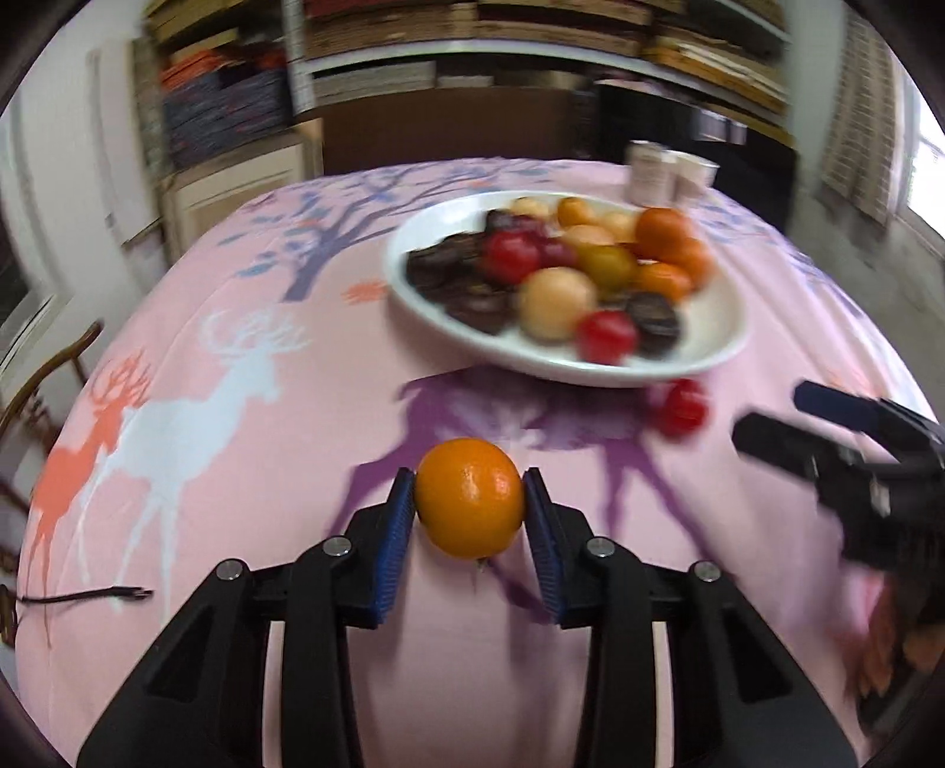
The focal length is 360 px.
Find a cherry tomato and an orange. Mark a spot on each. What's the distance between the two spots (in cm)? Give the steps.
Cherry tomato: pixel (684, 412), depth ≈ 14.9 cm
Orange: pixel (467, 491), depth ≈ 10.2 cm
Gap in the image plane ≈ 10.4 cm
Depth gap = 14.9 - 10.2 = 4.7 cm
Straight-line distance = √(gap in the image plane² + depth gap²) = √(10.4² + 4.7²) = 11.4 cm
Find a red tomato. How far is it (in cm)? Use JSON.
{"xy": [605, 334], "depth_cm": 16.9}
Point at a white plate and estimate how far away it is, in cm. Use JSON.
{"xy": [713, 315], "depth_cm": 20.7}
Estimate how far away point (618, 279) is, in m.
0.207
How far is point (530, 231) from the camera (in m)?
0.234
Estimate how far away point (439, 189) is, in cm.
41.8
